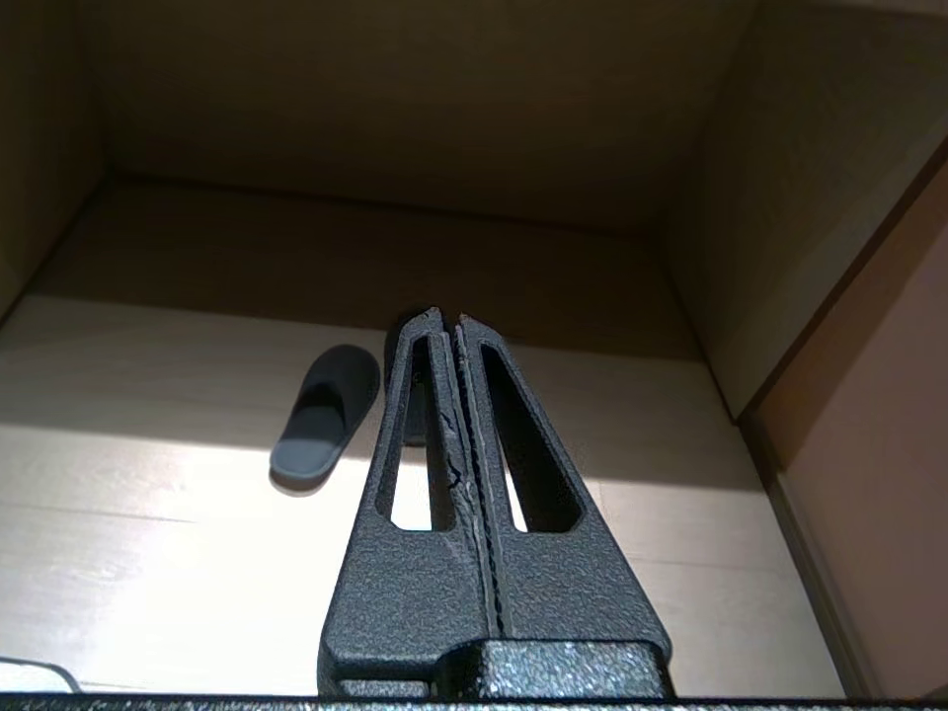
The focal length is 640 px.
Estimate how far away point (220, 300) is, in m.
1.075
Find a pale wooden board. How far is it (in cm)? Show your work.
Location: (514, 110)
Endpoints: (107, 116), (705, 116)
Size in pixels = 705 - 107 = 598 px
Real size: about 112.2 cm
Distance = focal length * real size / size in pixels = 640 * 112.2 / 598 = 120.1 cm
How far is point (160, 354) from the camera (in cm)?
98.2
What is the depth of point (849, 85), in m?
0.807
